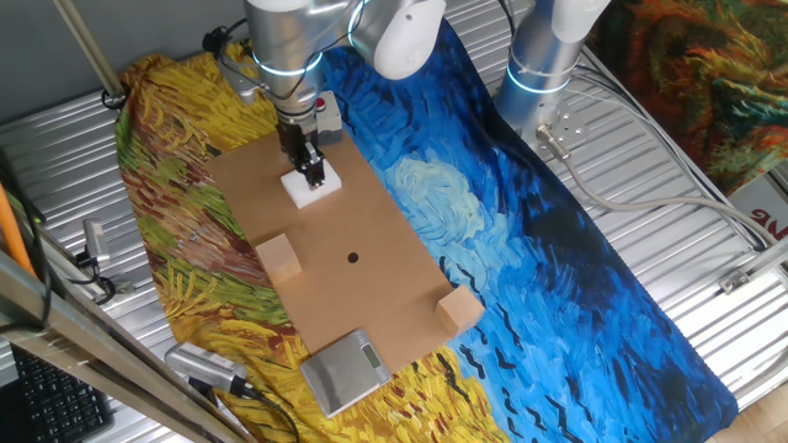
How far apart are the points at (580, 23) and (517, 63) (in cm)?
14.8
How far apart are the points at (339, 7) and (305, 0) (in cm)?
5.0
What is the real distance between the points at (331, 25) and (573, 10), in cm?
39.8
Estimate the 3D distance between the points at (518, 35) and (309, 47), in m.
0.434
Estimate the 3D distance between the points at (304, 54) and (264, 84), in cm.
9.8
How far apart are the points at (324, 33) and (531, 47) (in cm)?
41.6
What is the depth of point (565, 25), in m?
0.935
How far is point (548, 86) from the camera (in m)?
1.076
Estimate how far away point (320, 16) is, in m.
0.756
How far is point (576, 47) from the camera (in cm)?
100.5
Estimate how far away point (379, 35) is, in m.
0.749
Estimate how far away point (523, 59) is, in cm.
104.5
